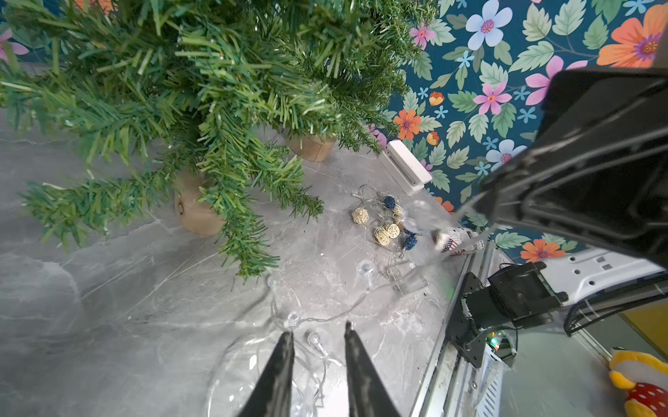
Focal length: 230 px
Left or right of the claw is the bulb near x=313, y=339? left
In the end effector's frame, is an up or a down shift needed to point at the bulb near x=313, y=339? down
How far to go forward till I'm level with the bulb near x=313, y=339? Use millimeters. approximately 142 mm
